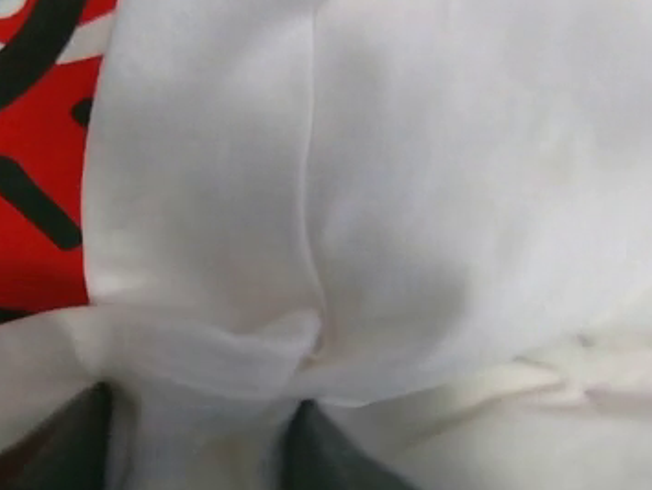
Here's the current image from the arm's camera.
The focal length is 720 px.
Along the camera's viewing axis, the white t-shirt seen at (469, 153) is 12.9 centimeters out.
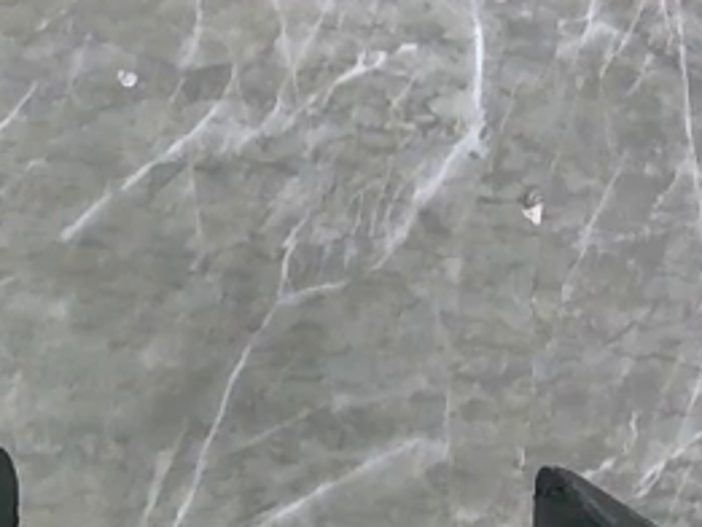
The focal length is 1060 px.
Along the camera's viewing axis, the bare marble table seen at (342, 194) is 42.2 centimeters out.
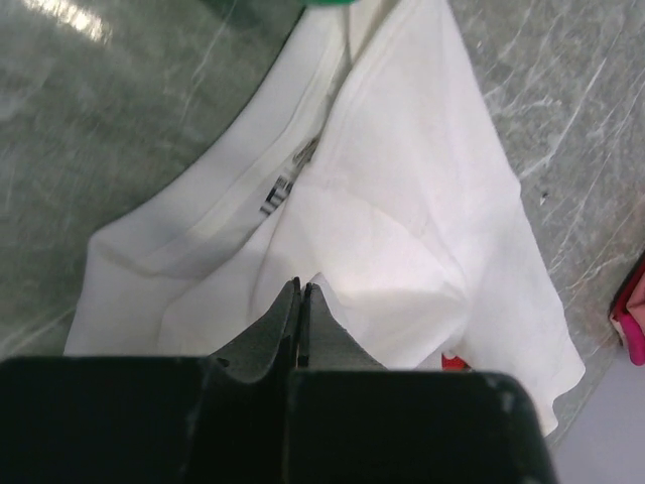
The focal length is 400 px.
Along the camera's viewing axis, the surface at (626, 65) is 35.9 centimeters out.
